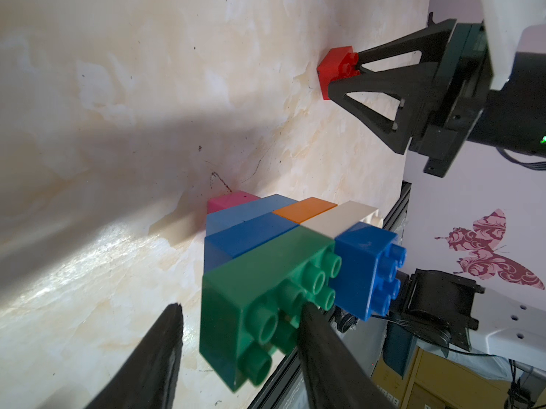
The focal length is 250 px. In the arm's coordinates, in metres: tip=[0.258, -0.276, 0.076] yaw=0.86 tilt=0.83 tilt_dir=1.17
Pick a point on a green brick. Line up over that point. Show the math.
Green brick: pixel (249, 273)
Going straight down, the gripper lands at: (238, 319)
Gap right in the picture: about -0.003 m
Gap up in the picture: about 0.023 m
Picture right, in the arm's axes = (cos(yaw), sin(yaw)) = (cos(0.86), sin(0.86)) = (0.652, 0.758)
Picture up, in the arm's axes = (-sin(yaw), cos(yaw)) = (-0.758, 0.652)
Move = gap right * picture right + gap up * picture up = -0.003 * (0.652, 0.758) + 0.023 * (-0.758, 0.652) = (-0.019, 0.013) m
New position = tip + move = (0.258, -0.276) + (-0.019, 0.013) = (0.239, -0.263) m
Distance to move = sqrt((-0.019)^2 + 0.013^2) = 0.023 m
Lined up before the move (within 0.02 m)? 0.023 >= 0.02, so no
